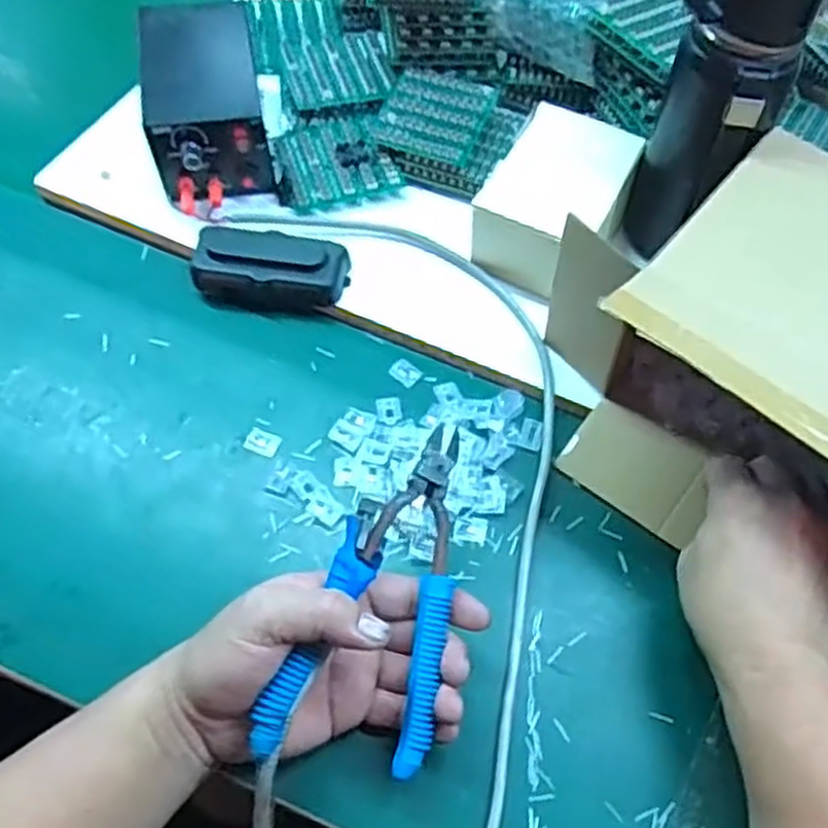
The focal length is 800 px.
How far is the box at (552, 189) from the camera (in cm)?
59.3
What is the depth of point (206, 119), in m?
0.568
